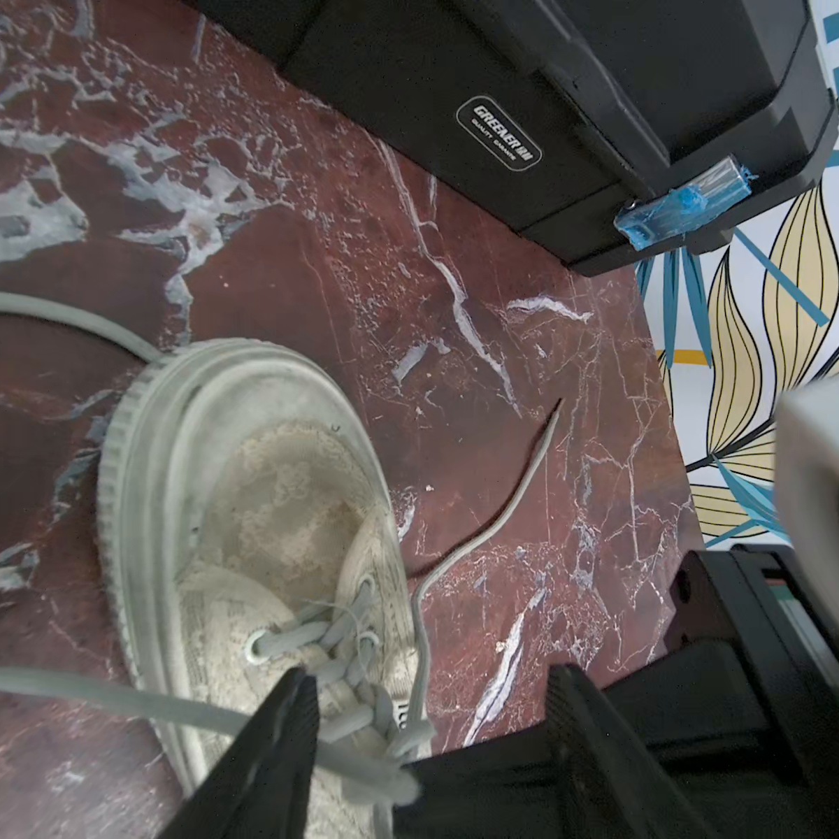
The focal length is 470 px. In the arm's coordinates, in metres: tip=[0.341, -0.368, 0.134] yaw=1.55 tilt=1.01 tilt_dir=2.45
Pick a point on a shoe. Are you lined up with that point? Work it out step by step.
Shoe: at (286, 508)
Going straight down, the gripper lands at: (279, 642)
Gap right in the picture: about 0.007 m
Gap up in the picture: about 0.037 m
Picture right, in the arm's axes = (cos(yaw), sin(yaw)) = (cos(1.55), sin(1.55)) = (0.021, 1.000)
Picture up, in the arm's axes = (-sin(yaw), cos(yaw)) = (-1.000, 0.021)
Move = gap right * picture right + gap up * picture up = 0.007 * (0.021, 1.000) + 0.037 * (-1.000, 0.021) = (-0.037, 0.008) m
New position = tip + move = (0.341, -0.368) + (-0.037, 0.008) = (0.304, -0.360) m
Distance to move = sqrt((-0.037)^2 + 0.008^2) = 0.038 m
Lined up (within 0.02 m)? 0.038 >= 0.02, so no
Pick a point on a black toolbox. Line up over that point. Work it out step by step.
Black toolbox: at (565, 109)
Going straight down, the gripper lands at: (279, 642)
Gap right in the picture: about 0.110 m
Gap up in the picture: about 0.225 m
Picture right, in the arm's axes = (cos(yaw), sin(yaw)) = (cos(1.55), sin(1.55)) = (0.021, 1.000)
Picture up, in the arm's axes = (-sin(yaw), cos(yaw)) = (-1.000, 0.021)
Move = gap right * picture right + gap up * picture up = 0.110 * (0.021, 1.000) + 0.225 * (-1.000, 0.021) = (-0.223, 0.115) m
New position = tip + move = (0.341, -0.368) + (-0.223, 0.115) = (0.118, -0.253) m
Distance to move = sqrt((-0.223)^2 + 0.115^2) = 0.251 m
Lined up already (within 0.02 m)? 0.251 >= 0.02, so no
